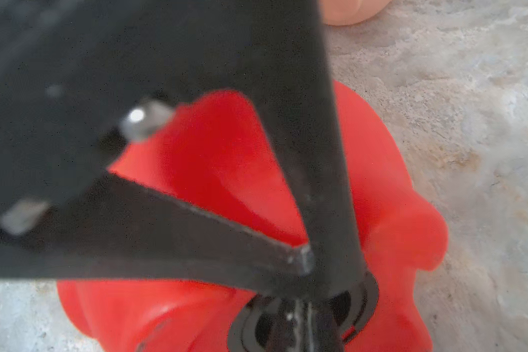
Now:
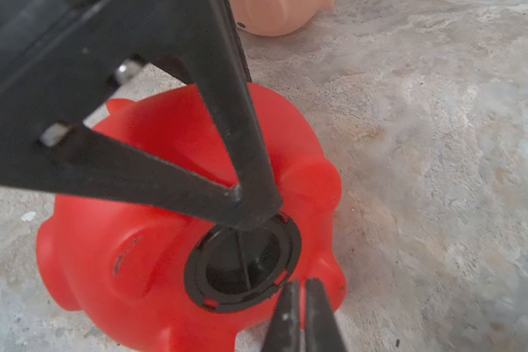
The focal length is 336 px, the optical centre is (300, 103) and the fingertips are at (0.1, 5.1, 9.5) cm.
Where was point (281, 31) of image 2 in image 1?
[351, 20]
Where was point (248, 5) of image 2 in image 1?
out of view
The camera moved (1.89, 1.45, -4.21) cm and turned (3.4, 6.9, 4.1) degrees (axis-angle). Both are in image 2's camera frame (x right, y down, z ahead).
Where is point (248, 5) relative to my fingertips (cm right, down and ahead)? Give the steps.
Match in image 1: out of view, so can't triangulate
Depth ≈ 25.6 cm
Right of the camera ≈ -4.0 cm
Down from the camera ≈ -7.0 cm
Offset = (right, down, depth) − fingertips = (-4.0, -7.0, 25.6) − (0.1, 5.1, 9.5) = (-4.1, -12.1, 16.1) cm
Would closing now pinch that exact spot? no
